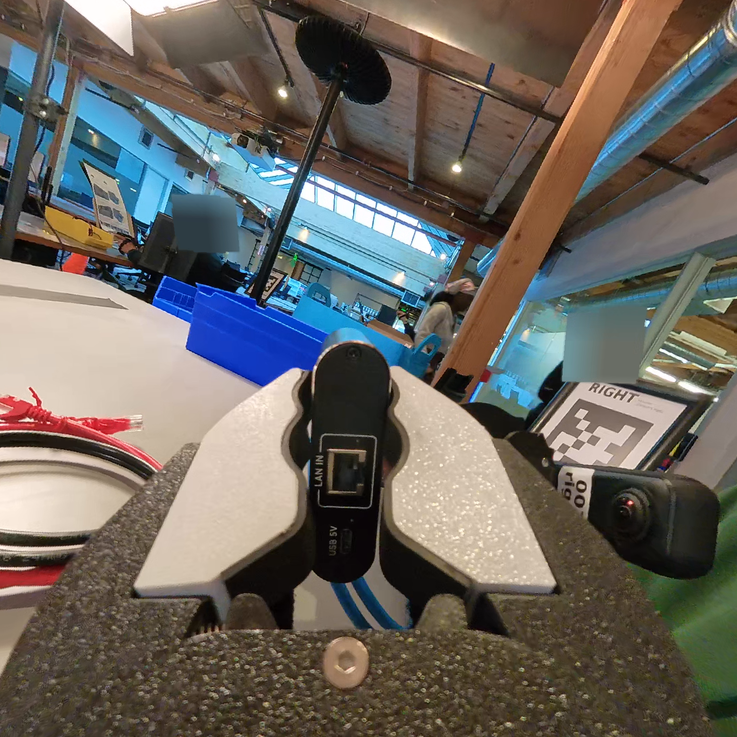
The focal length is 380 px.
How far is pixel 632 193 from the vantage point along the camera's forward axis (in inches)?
169.68

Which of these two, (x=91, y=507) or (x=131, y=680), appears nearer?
(x=131, y=680)

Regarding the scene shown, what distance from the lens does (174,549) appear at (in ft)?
0.207

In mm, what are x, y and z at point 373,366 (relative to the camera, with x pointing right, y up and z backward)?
(1, 0, -111)

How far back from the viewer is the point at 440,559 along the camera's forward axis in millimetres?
64

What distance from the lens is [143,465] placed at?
0.232m

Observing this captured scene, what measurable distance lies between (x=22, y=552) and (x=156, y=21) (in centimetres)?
90.5

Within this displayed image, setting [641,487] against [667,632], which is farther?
[641,487]

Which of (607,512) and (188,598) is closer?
(188,598)

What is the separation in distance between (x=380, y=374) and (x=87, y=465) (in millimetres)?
228

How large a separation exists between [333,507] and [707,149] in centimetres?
448.5

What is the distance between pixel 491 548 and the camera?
0.067m

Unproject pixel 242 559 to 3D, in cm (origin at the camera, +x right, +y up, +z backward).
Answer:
(-2.2, -3.4, -6.2)

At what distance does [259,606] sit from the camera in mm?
55

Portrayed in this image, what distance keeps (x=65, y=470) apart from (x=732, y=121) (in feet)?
14.670

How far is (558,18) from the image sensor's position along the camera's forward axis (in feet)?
6.425

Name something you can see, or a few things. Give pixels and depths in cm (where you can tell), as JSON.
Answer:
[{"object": "black switch", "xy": [349, 465], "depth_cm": 11.2}, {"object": "green sleeve", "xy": [731, 637], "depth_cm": 26.4}, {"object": "red cord", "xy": [56, 415]}]

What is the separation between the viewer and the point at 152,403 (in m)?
0.358
